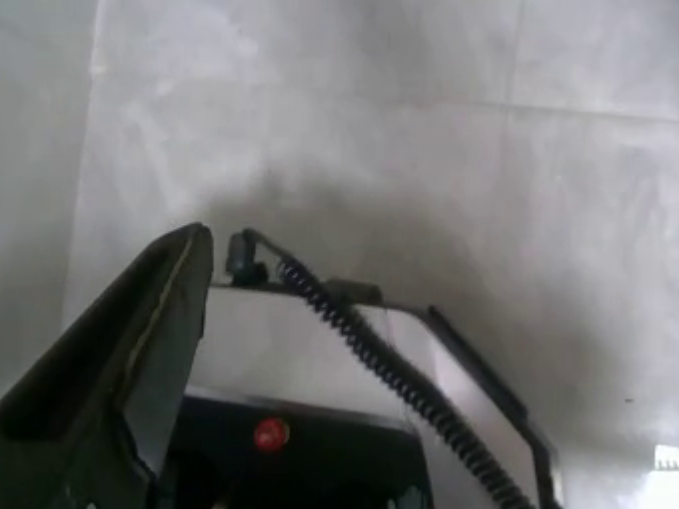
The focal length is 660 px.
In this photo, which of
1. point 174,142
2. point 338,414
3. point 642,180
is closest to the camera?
point 338,414

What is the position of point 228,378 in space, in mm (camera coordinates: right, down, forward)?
(-90, 103, 557)

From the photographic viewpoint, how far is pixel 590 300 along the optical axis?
2.275 ft

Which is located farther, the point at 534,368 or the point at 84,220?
the point at 84,220

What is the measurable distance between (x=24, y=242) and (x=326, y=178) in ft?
1.26

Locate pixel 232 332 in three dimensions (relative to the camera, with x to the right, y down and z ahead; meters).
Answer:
(-0.086, 0.064, 0.557)

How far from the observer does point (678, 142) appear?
66.7cm

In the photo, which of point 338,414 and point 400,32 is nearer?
point 338,414

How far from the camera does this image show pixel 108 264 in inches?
35.77

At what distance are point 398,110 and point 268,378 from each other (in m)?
0.38

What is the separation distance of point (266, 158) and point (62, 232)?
0.30 meters

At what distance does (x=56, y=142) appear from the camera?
0.88 m

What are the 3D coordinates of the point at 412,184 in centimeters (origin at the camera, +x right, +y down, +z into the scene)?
(8.8, -8.3, 76.8)

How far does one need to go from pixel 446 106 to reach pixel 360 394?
387 millimetres

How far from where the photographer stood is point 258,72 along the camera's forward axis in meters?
0.84

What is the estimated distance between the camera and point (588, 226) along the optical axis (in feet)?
2.29

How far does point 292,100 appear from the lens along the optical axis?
32.49 inches

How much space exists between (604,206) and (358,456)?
38.6 cm

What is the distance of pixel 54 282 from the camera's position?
91.5cm

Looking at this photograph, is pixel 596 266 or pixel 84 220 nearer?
pixel 596 266

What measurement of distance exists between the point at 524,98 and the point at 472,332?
27.3 cm

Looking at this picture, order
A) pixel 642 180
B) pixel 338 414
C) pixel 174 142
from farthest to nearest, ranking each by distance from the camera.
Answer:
pixel 174 142
pixel 642 180
pixel 338 414

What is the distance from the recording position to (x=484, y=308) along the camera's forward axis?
73.6cm
